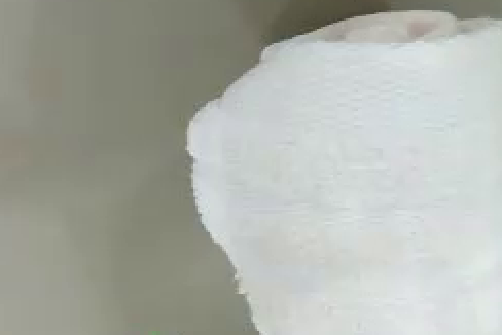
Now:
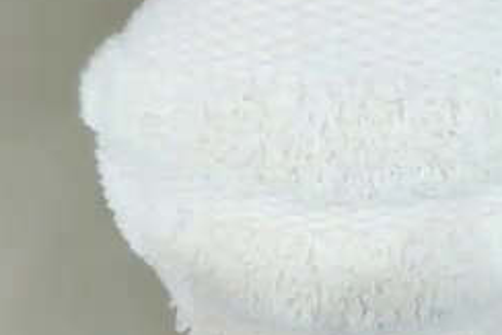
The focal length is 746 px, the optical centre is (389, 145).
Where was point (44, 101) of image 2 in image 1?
[76, 157]
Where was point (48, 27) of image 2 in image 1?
[86, 84]
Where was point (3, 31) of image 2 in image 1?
[39, 85]
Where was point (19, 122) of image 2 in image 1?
[49, 175]
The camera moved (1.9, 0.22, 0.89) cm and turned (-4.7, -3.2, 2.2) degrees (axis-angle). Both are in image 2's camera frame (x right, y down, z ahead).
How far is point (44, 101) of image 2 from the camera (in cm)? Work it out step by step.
Match in image 1: (76, 157)
Lens distortion: too large to triangulate
Estimated depth ≈ 19.1 cm
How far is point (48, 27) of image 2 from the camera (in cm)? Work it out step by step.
Match in image 1: (86, 84)
Lens distortion: too large to triangulate
Estimated depth ≈ 18.4 cm
